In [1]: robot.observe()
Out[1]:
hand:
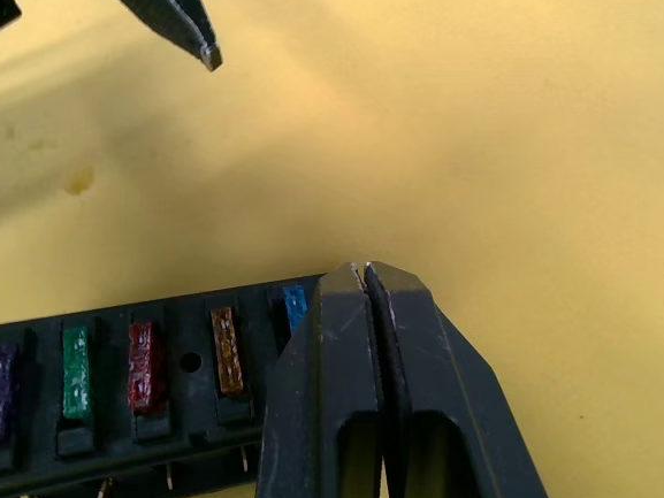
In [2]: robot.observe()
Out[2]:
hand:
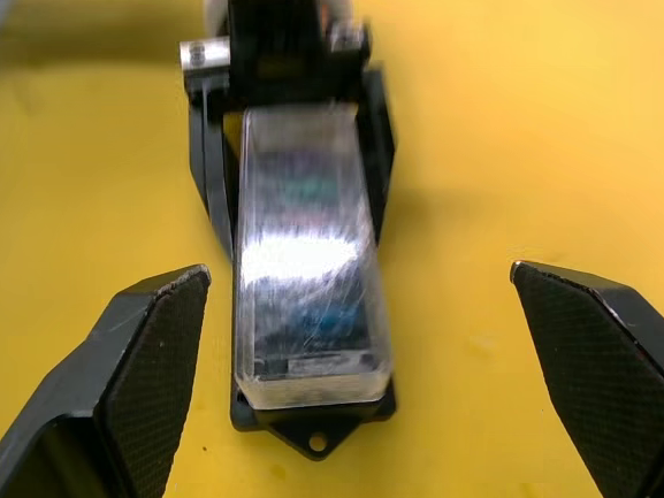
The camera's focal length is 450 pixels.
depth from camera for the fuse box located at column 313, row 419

around 12.8 cm

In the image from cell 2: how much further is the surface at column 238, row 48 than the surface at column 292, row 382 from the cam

around 6.0 cm

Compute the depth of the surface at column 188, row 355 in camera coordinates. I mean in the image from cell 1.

around 10.5 cm

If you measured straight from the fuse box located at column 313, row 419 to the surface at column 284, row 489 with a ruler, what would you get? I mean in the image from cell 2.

around 2.1 cm

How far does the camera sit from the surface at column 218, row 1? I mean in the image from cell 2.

around 18.2 cm

